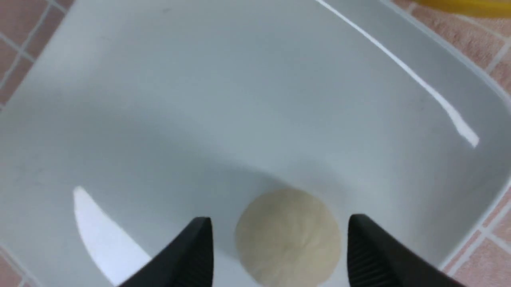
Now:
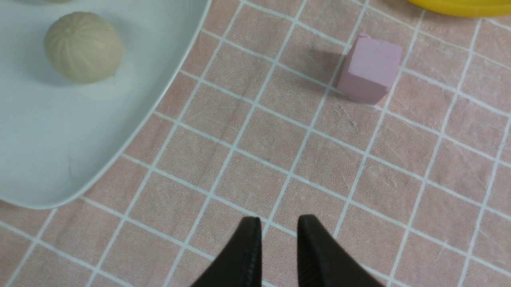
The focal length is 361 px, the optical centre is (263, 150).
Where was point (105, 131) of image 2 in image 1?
out of view
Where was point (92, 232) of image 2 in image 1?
out of view
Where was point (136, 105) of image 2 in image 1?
out of view
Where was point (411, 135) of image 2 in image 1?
out of view
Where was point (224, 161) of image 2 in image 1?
out of view
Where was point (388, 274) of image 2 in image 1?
out of view
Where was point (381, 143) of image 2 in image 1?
out of view
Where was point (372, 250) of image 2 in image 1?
out of view
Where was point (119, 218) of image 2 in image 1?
out of view
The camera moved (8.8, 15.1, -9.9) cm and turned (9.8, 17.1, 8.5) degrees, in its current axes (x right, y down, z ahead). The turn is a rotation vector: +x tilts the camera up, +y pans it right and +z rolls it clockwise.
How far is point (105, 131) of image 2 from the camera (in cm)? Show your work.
In image 1: out of view, so can't triangulate
Depth by eye ≈ 27.8 cm
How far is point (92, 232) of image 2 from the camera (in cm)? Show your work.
In image 1: out of view, so can't triangulate
Depth by eye ≈ 26.6 cm
